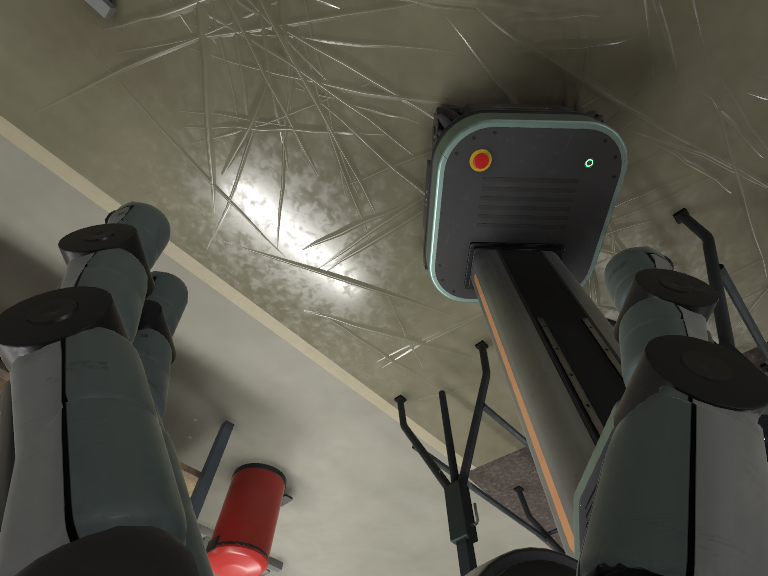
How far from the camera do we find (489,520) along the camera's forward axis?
6.868 feet

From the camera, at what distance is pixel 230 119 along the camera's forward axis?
1.08m

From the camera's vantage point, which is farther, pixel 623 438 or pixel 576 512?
pixel 576 512

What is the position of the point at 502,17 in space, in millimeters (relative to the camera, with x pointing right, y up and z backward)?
(278, 636, -962)

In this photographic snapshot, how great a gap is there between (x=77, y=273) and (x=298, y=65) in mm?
1087

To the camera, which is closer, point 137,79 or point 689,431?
point 689,431

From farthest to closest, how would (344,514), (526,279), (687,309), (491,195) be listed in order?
(344,514) → (491,195) → (526,279) → (687,309)

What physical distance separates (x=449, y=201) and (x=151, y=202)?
0.88m

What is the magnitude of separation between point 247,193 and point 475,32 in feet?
2.40

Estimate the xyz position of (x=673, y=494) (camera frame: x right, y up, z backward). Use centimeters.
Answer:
(3.8, -2.7, -5.4)

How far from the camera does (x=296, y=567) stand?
236.7 centimetres

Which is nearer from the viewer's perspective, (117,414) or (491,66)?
(117,414)

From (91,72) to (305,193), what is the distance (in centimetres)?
59.5

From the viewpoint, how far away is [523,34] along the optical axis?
3.213ft

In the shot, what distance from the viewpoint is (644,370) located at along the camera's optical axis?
0.258 feet

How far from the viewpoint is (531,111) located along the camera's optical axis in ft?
3.02

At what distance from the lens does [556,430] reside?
0.54 m

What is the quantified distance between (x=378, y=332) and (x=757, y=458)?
1.40 metres

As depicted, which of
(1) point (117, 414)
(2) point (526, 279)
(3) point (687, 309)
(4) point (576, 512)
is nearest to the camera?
(1) point (117, 414)

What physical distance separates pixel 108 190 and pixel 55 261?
13.64 inches

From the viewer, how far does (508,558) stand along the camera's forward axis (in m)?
0.23

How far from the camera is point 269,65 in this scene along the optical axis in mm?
1015

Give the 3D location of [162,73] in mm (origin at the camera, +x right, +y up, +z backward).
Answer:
(-557, 539, -1029)
